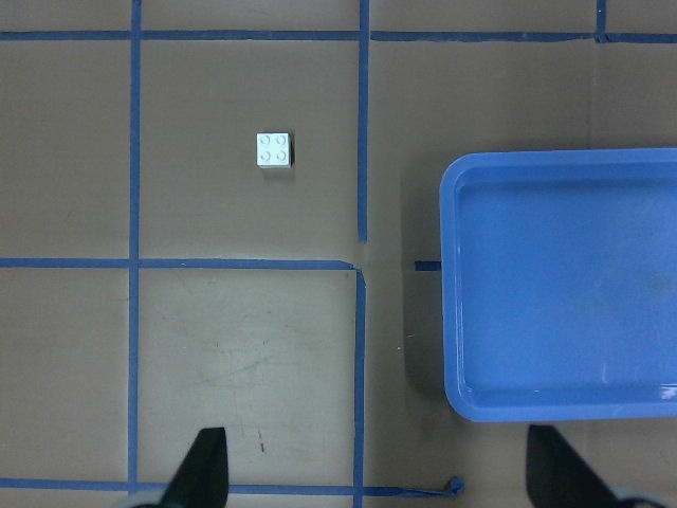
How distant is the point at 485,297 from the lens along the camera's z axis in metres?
0.511

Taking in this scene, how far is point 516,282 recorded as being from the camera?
1.672 feet

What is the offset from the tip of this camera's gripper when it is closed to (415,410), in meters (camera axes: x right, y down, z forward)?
(0.064, 0.107, 0.357)

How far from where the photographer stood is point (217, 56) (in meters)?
0.518

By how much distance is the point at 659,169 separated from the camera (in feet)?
1.625

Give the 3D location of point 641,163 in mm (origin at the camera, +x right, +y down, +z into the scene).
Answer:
(293, -88, 479)

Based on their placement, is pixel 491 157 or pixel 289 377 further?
pixel 289 377

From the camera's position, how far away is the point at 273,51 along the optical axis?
51.6 cm

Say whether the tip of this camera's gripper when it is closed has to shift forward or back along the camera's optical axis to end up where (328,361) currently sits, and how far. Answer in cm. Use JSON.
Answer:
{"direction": "forward", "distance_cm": 35.8}

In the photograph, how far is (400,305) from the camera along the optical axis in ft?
1.695

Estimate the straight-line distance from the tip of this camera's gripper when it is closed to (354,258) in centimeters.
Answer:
36.1

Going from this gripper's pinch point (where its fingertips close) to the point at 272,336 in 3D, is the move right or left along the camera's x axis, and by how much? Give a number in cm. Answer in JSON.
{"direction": "left", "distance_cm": 8.7}

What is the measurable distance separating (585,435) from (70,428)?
0.548m

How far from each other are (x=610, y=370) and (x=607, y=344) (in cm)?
2.8

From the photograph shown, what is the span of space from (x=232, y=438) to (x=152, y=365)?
4.53 inches

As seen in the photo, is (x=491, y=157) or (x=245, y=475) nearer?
(x=491, y=157)

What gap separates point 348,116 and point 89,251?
12.26 inches

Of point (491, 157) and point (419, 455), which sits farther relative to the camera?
point (419, 455)

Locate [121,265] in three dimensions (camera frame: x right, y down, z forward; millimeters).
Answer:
(-237, 13, 522)

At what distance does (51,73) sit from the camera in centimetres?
52.1

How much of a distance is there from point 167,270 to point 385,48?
32.9 cm

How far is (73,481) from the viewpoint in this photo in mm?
526

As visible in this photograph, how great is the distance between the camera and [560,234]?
0.508 metres

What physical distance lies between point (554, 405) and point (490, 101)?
0.316 metres

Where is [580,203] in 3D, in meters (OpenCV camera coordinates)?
(0.245, -0.051, 0.506)
